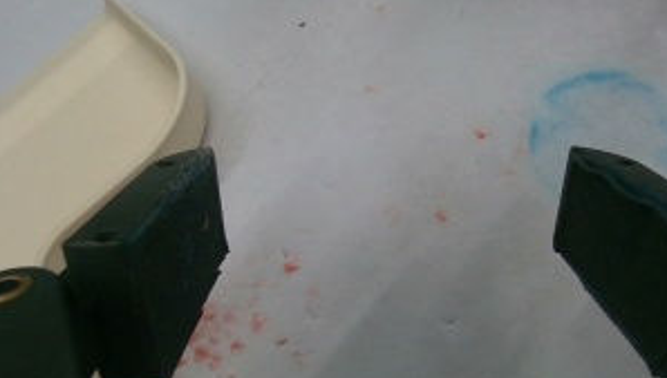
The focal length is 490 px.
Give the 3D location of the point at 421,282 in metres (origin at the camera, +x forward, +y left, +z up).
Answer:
(0.129, -0.024, -0.025)

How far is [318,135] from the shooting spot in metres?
0.162

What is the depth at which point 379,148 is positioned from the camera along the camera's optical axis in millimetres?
153

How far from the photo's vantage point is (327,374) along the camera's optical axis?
124 mm

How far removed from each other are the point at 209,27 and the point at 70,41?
65 mm

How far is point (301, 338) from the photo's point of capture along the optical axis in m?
0.131

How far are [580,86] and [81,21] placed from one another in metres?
0.210

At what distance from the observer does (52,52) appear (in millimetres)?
223

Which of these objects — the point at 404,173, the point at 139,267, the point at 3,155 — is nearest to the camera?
the point at 139,267

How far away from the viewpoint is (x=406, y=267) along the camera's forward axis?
132mm

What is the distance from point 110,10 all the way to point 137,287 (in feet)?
0.569

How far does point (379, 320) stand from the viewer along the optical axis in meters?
0.127

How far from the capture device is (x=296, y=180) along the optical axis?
0.156m

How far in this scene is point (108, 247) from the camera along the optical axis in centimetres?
7.3

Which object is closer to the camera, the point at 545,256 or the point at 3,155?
the point at 545,256

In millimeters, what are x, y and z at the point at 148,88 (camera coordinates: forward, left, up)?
(192, 70, 38)

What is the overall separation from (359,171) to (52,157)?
0.119 m

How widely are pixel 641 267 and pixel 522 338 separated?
1.85 inches

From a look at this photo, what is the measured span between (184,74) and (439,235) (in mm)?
96

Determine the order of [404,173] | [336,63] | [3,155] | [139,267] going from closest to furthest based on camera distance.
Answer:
[139,267] → [404,173] → [336,63] → [3,155]

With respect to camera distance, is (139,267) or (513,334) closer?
(139,267)

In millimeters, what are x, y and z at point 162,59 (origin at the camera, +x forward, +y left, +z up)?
(182, 62, 47)

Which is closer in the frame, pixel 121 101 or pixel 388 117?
pixel 388 117
